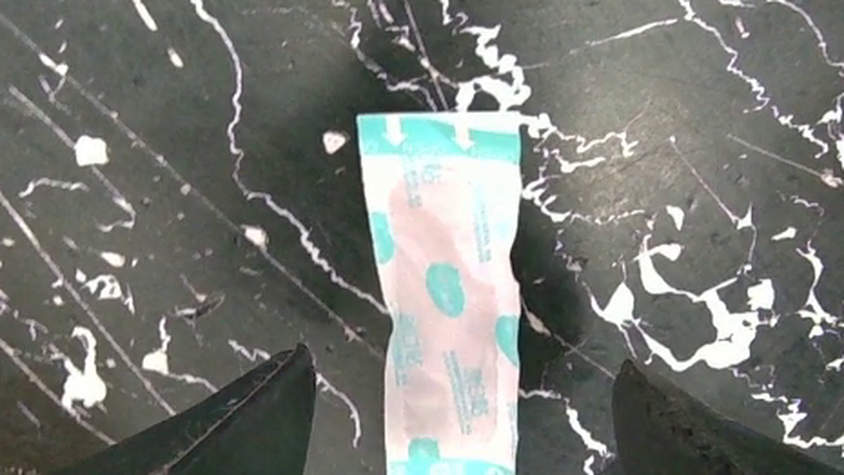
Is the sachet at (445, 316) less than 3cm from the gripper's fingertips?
Yes
